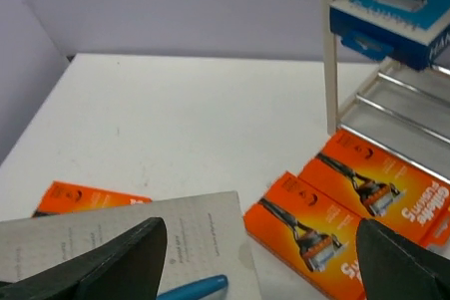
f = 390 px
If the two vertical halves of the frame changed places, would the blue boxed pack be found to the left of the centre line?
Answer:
yes
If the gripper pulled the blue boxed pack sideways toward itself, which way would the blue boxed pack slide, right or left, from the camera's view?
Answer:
left
